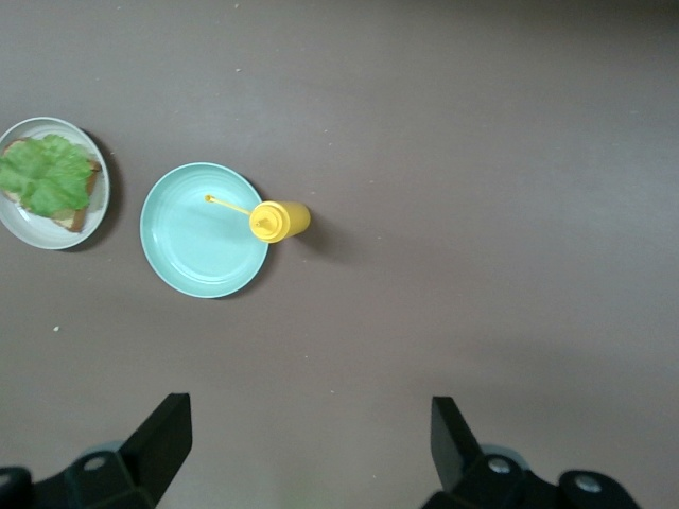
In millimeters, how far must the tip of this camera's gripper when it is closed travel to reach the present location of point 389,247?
442

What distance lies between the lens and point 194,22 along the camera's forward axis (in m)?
0.59

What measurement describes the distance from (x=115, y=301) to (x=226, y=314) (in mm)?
187

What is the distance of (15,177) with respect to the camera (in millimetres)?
613

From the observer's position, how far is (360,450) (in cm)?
63.5

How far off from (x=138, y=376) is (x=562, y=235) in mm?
683

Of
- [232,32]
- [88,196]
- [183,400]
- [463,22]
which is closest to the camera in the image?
[183,400]

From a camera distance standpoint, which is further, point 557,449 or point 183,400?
point 557,449

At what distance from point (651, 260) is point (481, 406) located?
310 mm

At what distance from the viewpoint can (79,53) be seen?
617mm

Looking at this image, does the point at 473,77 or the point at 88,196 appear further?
the point at 88,196

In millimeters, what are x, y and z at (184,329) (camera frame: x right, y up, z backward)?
(-249, -115, -647)

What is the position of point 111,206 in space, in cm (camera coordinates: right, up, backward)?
(-36.0, 7.8, -63.8)

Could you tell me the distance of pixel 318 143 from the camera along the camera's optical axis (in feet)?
1.93

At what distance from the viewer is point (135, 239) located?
0.64m

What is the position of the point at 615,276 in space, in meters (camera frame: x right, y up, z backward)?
(0.377, -0.027, -0.561)

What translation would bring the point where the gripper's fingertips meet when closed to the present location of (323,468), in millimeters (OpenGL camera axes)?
(-19, -276, -482)

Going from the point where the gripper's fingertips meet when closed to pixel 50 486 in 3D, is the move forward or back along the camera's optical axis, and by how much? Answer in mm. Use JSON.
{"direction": "back", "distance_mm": 60}

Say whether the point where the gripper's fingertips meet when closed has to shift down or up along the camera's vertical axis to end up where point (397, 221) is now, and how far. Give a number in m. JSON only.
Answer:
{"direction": "up", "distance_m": 0.110}

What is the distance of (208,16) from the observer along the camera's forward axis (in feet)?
1.93

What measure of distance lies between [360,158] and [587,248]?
338mm

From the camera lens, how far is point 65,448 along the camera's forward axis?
0.70 m

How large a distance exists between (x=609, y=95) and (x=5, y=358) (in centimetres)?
101.2

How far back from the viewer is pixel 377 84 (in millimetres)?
570

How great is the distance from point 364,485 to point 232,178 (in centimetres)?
51.4

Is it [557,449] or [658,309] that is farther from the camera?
[557,449]

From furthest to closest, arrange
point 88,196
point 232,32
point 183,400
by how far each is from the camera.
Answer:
1. point 88,196
2. point 232,32
3. point 183,400
